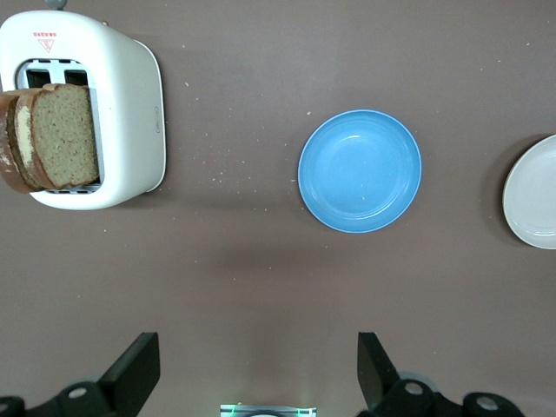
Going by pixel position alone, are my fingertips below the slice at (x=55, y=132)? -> yes
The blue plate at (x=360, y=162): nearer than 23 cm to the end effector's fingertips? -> no
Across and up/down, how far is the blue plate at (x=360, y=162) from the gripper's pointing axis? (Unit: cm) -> 13.9 cm right; 10.8 cm up
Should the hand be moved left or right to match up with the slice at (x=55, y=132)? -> left
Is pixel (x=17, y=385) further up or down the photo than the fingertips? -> down
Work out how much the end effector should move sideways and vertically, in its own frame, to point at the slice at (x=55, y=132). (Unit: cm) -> 22.1 cm left; 12.8 cm up
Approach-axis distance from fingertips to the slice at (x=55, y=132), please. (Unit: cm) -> 18.9 cm
